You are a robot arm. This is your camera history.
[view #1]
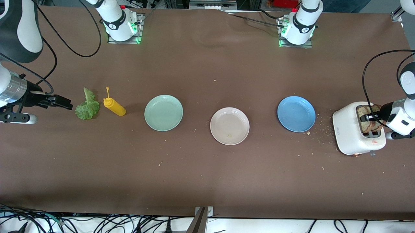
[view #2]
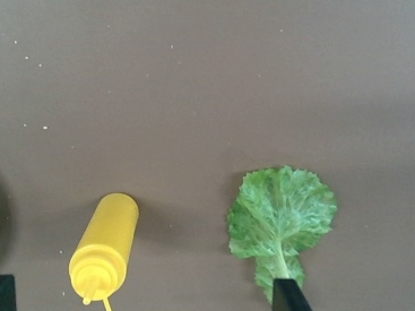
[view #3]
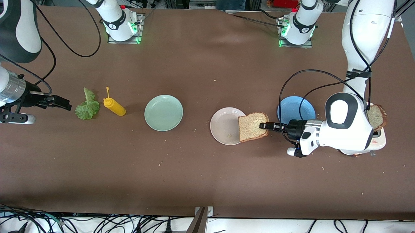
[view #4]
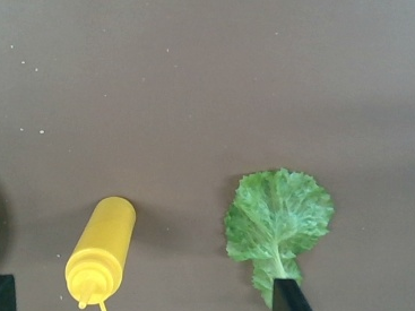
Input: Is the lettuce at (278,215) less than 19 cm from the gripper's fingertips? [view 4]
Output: Nope
